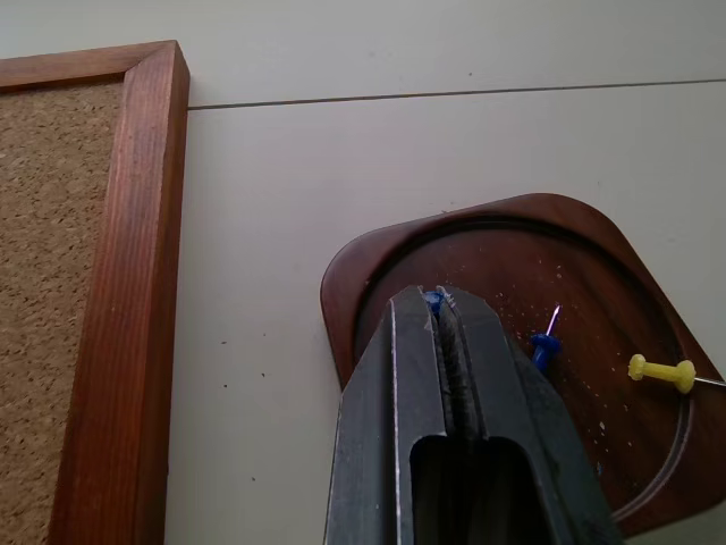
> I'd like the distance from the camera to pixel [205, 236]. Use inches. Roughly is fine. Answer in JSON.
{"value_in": 6}
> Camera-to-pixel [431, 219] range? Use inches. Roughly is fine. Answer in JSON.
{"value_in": 5}
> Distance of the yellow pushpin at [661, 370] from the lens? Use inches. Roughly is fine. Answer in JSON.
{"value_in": 5}
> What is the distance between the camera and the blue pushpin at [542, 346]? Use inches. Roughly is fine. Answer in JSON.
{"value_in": 5}
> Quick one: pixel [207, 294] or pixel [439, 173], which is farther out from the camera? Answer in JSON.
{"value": "pixel [439, 173]"}
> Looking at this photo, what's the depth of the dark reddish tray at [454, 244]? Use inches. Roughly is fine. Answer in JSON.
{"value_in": 5}
